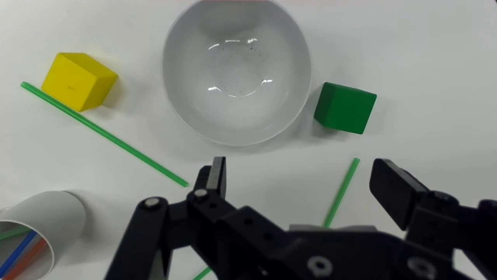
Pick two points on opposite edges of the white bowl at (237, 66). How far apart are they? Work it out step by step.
Actual size ~ 15.2 cm
Edge pixels: (162, 72), (311, 73)
Size in the image = sqrt((311 - 162)**2 + (73 - 72)**2) = 149 px
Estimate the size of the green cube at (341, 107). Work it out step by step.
Actual size ~ 6.3 cm
Edge pixels: (318, 101), (369, 116)
Size in the image = sqrt((369 - 318)**2 + (116 - 101)**2) = 53 px
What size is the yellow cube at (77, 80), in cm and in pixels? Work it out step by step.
Actual size ~ 6.4 cm
Edge pixels: (64, 104), (91, 57)
Size in the image = sqrt((91 - 64)**2 + (104 - 57)**2) = 54 px
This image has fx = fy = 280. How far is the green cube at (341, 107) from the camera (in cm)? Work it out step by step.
Depth = focal length * actual size / size in the image = 280 * 6.3 / 53 = 33.3 cm
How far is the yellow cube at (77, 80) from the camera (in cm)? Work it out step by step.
Depth = focal length * actual size / size in the image = 280 * 6.4 / 54 = 33.2 cm
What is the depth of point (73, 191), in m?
0.406
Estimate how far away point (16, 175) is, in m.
0.397
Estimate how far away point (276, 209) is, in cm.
41.8
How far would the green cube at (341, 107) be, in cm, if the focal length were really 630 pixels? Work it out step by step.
Depth = focal length * actual size / size in the image = 630 * 6.3 / 53 = 74.9 cm
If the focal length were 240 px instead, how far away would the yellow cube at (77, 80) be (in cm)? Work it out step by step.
Depth = focal length * actual size / size in the image = 240 * 6.4 / 54 = 28.4 cm
